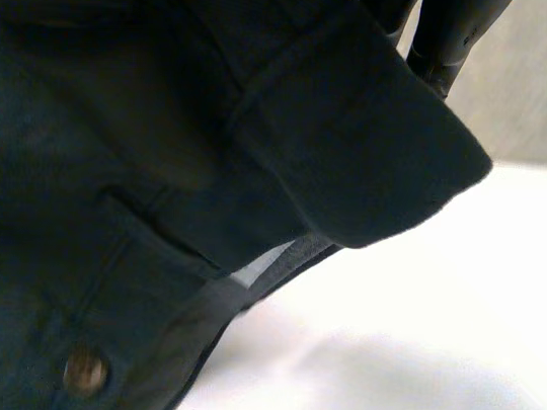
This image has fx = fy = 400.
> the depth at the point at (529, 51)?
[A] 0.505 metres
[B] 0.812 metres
A
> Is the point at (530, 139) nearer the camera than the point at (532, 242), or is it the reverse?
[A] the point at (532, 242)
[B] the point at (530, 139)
A
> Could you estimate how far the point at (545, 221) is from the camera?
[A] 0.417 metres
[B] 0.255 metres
A
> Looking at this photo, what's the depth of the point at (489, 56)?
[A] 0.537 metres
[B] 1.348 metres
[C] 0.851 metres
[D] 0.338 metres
A
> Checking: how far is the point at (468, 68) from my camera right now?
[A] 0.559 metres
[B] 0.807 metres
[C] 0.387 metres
A
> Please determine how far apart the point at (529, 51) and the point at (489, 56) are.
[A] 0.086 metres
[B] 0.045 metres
B
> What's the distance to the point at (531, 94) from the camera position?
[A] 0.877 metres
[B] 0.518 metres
B
